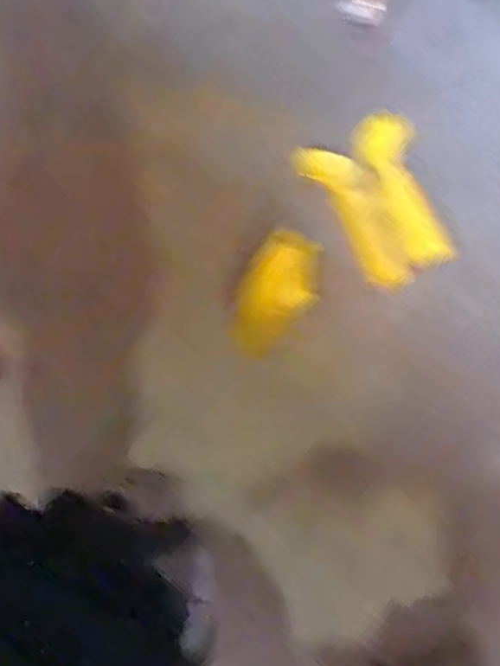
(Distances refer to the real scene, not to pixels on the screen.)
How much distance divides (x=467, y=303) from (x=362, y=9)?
91.7 cm

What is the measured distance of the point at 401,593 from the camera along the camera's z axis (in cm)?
142.4

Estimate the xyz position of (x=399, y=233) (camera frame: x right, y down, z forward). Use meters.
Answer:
(0.372, -0.245, 1.604)

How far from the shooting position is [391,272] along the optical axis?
64.57 inches

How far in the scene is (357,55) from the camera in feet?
6.527

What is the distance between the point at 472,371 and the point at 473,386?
0.043m

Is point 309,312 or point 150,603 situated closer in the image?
point 150,603

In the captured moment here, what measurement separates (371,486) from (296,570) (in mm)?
274

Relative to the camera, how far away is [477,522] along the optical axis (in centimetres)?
142.1

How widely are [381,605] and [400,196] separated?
0.976 meters

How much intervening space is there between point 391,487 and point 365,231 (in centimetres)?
65.7

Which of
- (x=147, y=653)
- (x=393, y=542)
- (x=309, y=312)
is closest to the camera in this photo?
(x=147, y=653)

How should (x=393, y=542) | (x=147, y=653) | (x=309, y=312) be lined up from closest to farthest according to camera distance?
(x=147, y=653)
(x=393, y=542)
(x=309, y=312)

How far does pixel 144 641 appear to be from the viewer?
554 millimetres

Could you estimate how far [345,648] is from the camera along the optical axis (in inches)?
56.01

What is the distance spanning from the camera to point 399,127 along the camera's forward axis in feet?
5.505

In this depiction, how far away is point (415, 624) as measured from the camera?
4.535 feet

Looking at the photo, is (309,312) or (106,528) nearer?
(106,528)

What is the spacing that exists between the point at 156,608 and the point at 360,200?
1304 millimetres

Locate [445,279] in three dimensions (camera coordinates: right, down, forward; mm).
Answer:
(491, -131, 1615)

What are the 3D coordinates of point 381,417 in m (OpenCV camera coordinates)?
(0.332, 0.215, 1.607)

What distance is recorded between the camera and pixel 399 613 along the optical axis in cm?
140.8
